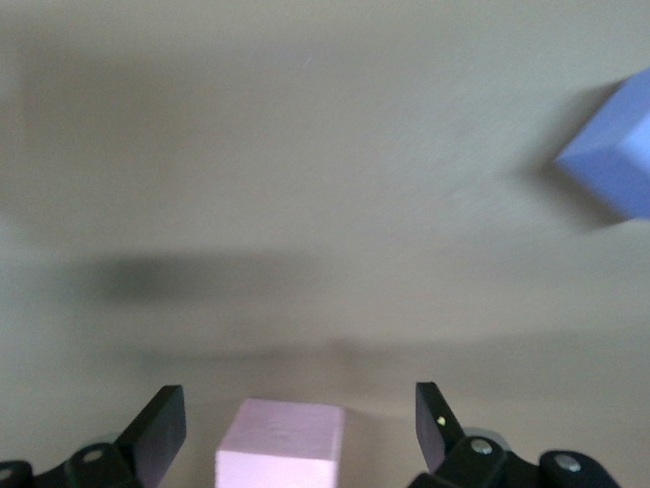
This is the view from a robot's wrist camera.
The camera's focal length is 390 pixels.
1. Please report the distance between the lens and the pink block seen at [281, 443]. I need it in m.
0.211 meters
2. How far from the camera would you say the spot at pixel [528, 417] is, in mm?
251 millimeters
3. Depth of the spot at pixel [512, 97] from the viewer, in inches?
9.3 inches
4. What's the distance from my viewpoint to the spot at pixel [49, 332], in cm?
26.7 centimeters
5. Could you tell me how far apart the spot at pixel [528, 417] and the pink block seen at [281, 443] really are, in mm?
159 millimeters
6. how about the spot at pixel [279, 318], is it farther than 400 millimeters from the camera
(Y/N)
N
